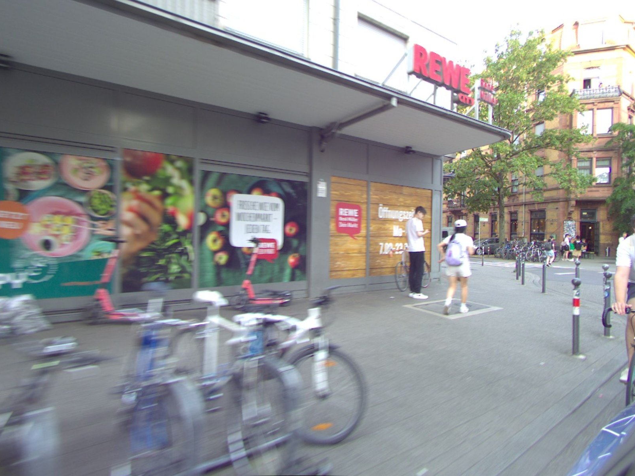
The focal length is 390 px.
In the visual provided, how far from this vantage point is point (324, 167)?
26.7 feet

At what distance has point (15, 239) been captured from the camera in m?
5.01

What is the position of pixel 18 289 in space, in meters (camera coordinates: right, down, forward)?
(-3.98, 0.66, 5.06)

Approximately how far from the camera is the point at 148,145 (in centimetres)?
601

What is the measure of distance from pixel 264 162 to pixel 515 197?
119 ft

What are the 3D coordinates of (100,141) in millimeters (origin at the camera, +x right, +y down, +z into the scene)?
(-3179, -1365, 5600)

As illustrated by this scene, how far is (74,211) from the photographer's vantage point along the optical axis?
17.9 ft

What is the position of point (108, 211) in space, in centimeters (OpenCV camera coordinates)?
(-309, -38, 569)

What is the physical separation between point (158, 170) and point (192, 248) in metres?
1.34

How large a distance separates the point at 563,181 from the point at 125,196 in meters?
29.9

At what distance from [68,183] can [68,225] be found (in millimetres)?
576

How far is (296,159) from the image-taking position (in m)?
7.80

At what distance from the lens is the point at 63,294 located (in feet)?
17.7

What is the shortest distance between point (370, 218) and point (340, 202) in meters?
0.94

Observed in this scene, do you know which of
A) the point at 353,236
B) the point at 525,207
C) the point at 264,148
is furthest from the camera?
the point at 525,207

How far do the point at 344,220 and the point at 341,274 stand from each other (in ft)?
3.68

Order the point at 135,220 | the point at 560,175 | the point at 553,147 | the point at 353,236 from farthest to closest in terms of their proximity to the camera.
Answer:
the point at 553,147
the point at 560,175
the point at 353,236
the point at 135,220

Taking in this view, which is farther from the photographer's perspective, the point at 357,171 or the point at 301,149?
the point at 357,171

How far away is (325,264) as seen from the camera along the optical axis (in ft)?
26.9

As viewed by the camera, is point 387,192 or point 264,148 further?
point 387,192

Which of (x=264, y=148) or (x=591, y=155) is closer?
(x=264, y=148)

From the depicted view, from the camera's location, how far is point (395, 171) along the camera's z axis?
961 centimetres

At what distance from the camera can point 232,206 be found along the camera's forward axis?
6986 mm
